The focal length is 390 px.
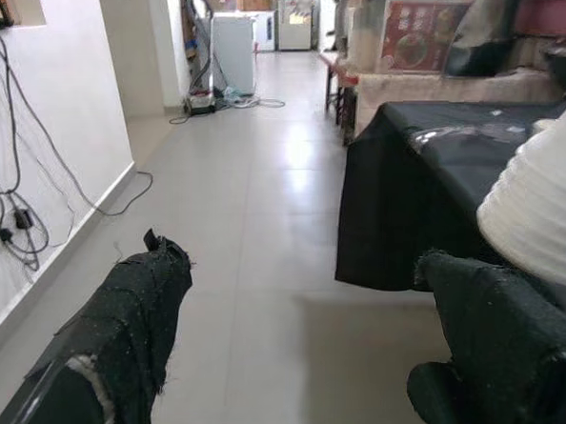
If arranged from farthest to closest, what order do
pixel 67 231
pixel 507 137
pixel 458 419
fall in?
pixel 67 231
pixel 507 137
pixel 458 419

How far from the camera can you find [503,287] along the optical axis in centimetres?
7.3

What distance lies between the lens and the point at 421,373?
9.3 cm

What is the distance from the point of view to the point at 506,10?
105.6 cm

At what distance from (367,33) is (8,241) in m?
1.22

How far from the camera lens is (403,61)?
3.593ft

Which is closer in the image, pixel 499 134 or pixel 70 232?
pixel 499 134

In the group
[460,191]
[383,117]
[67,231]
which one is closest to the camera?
[460,191]

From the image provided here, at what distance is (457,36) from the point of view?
41.01 inches

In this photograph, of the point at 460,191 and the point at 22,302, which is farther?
the point at 22,302

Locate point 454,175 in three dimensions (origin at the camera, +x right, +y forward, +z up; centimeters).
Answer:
(21.7, 48.9, 4.6)

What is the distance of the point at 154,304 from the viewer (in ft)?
0.26

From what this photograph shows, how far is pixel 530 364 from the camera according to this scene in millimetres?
63

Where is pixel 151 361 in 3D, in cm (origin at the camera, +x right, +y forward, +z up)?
(-2.6, 7.6, -2.9)

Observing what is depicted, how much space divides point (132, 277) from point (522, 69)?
4.487ft

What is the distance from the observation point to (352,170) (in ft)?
3.07

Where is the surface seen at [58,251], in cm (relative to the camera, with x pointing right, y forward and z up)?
(-82.5, 142.8, -14.4)

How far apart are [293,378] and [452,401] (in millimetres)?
1019

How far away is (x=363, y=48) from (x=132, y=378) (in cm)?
118.2

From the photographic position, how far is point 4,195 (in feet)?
3.77

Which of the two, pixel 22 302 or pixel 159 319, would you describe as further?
pixel 22 302

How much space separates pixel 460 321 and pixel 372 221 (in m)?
0.90
